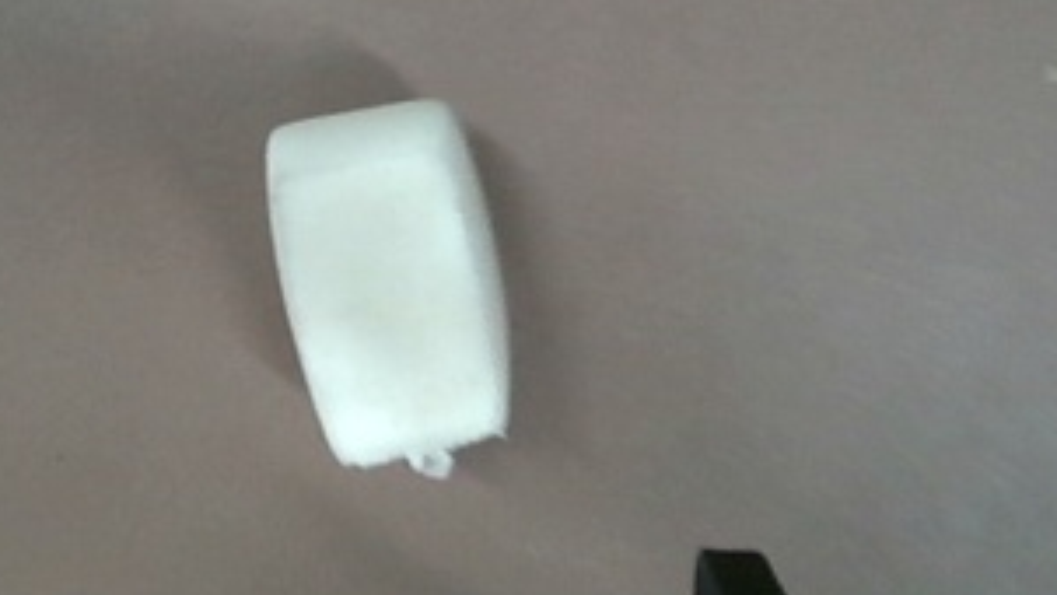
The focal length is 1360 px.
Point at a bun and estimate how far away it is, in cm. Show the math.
Position in the image: (390, 281)
Edges: (287, 314), (501, 274)
Apparent span = sqrt((501 - 287)^2 + (314 - 274)^2) = 218 px
True span ≈ 3.7 cm
Distance = focal length * true span / apparent span = 1360 * 3.7 / 218 = 23.1 cm
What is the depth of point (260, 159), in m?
0.271
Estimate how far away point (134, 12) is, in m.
0.269
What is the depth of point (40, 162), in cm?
27.2
